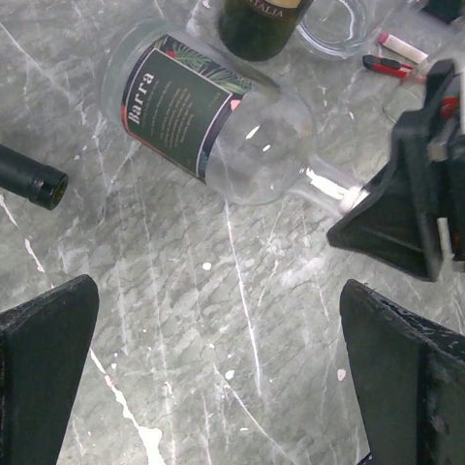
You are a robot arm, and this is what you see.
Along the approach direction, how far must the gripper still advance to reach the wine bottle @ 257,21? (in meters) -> Roughly 0.293 meters
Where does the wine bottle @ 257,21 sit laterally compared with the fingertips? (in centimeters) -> Right by 2.3 centimeters
